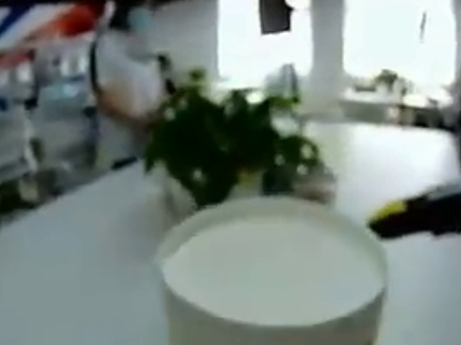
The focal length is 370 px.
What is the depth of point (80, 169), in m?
1.869
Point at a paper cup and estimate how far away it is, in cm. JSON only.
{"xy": [275, 283], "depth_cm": 7.7}
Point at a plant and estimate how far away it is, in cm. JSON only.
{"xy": [213, 145], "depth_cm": 72.6}
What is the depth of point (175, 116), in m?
0.745
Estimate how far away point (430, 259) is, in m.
0.649
